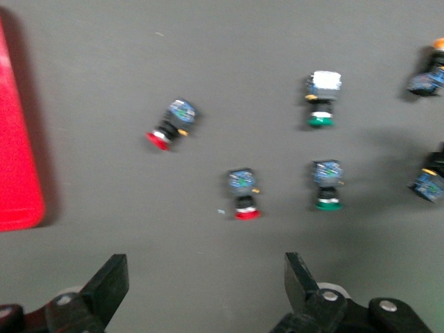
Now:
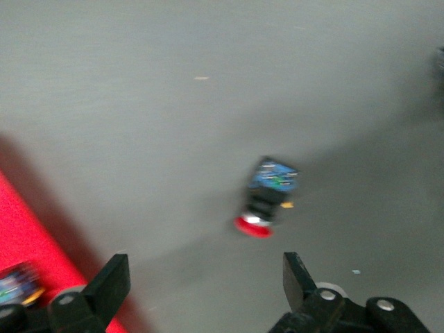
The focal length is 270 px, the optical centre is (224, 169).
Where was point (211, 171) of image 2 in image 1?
[141, 95]
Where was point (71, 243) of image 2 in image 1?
[24, 108]
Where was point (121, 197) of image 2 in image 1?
[74, 89]
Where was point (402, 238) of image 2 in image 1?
[256, 195]
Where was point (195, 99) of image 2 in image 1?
[147, 43]
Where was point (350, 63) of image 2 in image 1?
[251, 60]
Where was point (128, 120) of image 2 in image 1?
[99, 39]
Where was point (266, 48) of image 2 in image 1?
[201, 30]
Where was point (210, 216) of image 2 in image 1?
[130, 127]
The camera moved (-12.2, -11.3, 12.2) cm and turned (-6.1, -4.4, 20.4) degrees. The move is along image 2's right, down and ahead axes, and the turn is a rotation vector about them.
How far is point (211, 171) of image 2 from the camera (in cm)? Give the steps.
In image 1: (141, 95)
Lens distortion: small
With the camera's turn undone = (141, 95) rotated by (6.1, 4.4, -20.4) degrees = (135, 97)
Shift in x = 135 - 211 = -76 px
Pixels from centre = 135 - 224 = -89 px
Depth = (focal length · move right - pixels from centre · move ahead) / shift = (270 · (-12.2) - (-89) · 12.2) / (-76) = (-3294 - (-1085.8)) / (-76) = -2208.2 / (-76) = 29.1 cm
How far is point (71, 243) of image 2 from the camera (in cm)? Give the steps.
In image 1: (24, 108)
Lens distortion: small
With the camera's turn undone = (24, 108) rotated by (6.1, 4.4, -20.4) degrees = (38, 150)
Shift in y = 150 - 243 = -93 px
Pixels from centre = 150 - 169 = -19 px
Depth = (focal length · move down - pixels from centre · move ahead) / shift = (270 · (-11.3) - (-19) · 12.2) / (-93) = (-3051 - (-231.8)) / (-93) = -2819.2 / (-93) = 30.3 cm
